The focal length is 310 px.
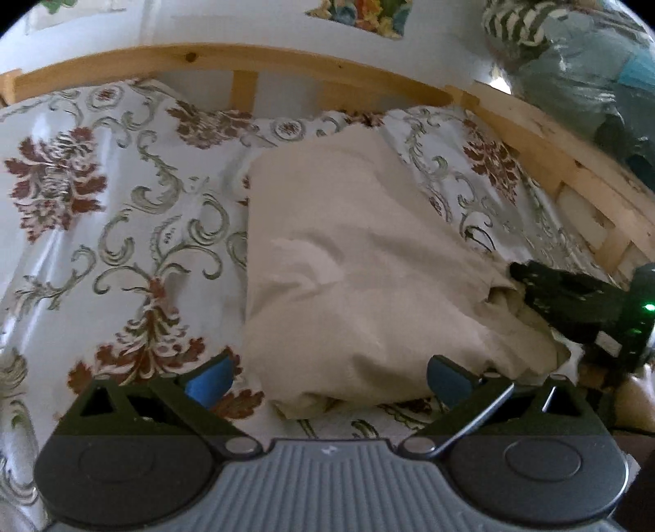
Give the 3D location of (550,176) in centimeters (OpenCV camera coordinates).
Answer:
(44.2, -21.2, 46.3)

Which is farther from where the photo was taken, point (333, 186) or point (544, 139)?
point (544, 139)

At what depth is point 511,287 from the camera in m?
0.267

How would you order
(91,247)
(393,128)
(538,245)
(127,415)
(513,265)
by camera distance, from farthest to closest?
(393,128) → (538,245) → (513,265) → (91,247) → (127,415)

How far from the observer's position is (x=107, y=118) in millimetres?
296

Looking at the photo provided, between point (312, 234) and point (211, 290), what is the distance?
0.358 feet

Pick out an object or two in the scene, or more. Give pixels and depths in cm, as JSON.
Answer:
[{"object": "floral bedspread", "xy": [123, 213], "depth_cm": 27.5}, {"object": "wooden bed rail", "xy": [287, 61], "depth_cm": 45.0}, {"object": "beige garment", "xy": [352, 262], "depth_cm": 22.0}]

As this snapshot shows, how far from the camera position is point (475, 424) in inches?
2.61

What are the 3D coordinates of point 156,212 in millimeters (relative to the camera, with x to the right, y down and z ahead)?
(-192, -78, 294)

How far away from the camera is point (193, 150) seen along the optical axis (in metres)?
0.385

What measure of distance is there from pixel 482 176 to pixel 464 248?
0.828 ft

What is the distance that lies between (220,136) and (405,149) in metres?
0.308

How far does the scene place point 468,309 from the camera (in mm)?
246

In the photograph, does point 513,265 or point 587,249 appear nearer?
point 513,265

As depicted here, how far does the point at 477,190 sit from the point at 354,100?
311mm

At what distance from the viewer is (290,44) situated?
0.463 m

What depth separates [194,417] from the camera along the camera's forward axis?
6.9 cm

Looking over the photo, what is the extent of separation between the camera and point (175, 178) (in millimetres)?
340
